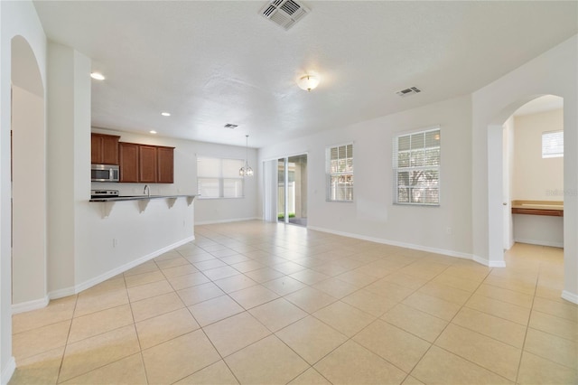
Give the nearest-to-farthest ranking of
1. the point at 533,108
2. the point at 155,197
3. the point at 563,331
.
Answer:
the point at 563,331 < the point at 155,197 < the point at 533,108

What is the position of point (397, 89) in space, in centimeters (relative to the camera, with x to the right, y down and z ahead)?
(176, -168, 368)

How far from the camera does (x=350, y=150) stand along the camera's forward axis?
5.88 meters

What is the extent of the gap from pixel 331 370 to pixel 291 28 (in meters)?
2.93

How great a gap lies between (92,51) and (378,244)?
5688mm

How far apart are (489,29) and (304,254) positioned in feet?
12.7

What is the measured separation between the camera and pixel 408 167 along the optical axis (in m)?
4.76

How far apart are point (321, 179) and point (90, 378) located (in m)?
5.83

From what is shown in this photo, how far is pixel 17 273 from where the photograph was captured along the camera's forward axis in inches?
89.2

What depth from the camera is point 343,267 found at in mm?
3523

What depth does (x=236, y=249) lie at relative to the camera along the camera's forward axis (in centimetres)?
461

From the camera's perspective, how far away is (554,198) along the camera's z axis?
4.82 metres

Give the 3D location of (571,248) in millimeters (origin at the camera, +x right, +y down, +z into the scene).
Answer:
(3106, 621, 2498)

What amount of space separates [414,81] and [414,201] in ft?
7.78

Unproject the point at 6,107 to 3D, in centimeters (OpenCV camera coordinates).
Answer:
(-186, -56, 150)

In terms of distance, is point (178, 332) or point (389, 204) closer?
point (178, 332)

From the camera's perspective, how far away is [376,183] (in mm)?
5246

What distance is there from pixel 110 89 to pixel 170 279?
3231 millimetres

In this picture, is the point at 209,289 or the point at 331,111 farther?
the point at 331,111

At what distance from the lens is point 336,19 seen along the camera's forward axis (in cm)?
214

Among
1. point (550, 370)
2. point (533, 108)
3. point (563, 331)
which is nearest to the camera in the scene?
point (550, 370)

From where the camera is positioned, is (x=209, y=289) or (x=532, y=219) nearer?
(x=209, y=289)

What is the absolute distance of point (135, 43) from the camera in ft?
8.38
